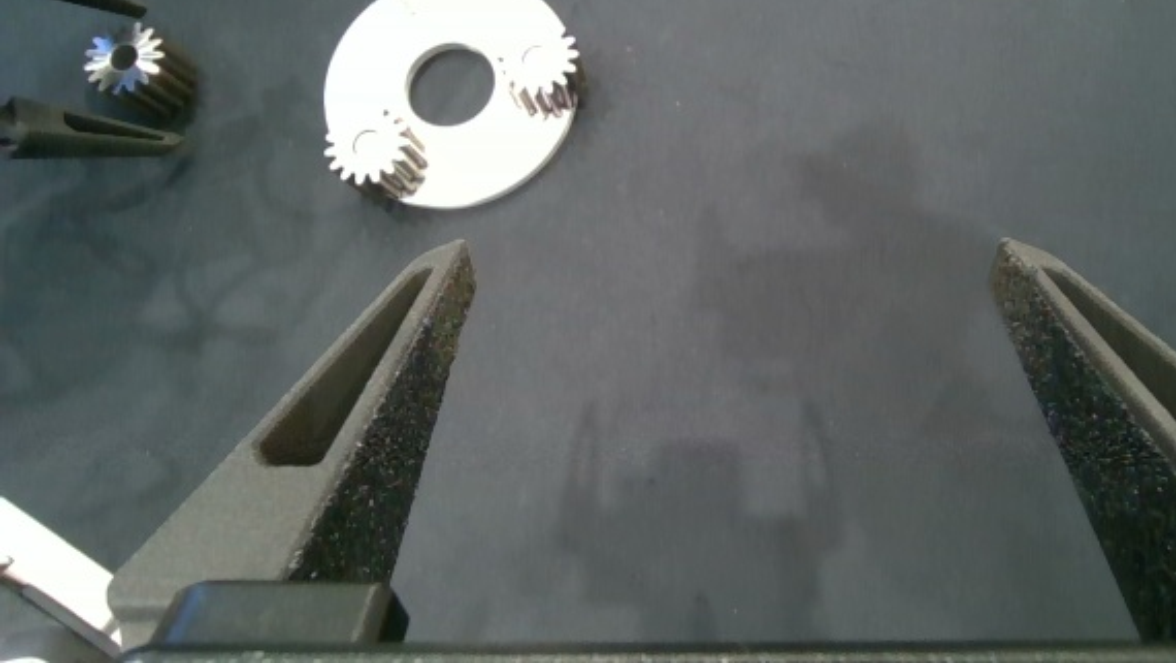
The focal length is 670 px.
the gear at (543, 71) width, estimated - 37 mm.
